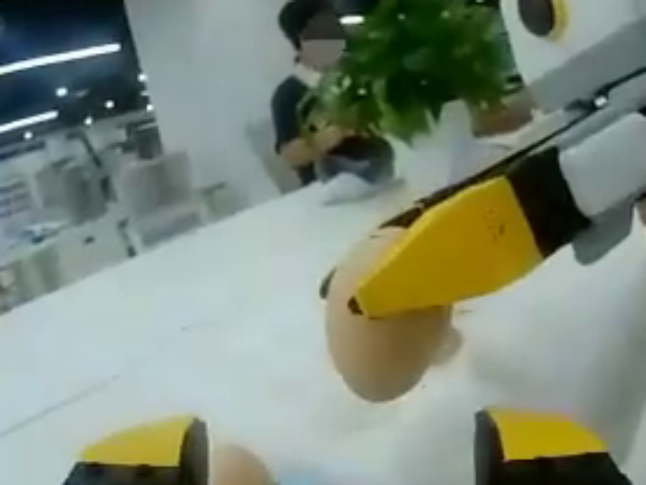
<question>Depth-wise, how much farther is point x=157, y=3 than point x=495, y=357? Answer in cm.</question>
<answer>315.9 centimetres</answer>
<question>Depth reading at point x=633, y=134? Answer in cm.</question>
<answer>12.5 centimetres</answer>
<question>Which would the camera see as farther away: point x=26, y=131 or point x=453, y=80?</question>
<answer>point x=26, y=131</answer>
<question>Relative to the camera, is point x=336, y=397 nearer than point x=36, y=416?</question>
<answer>yes</answer>
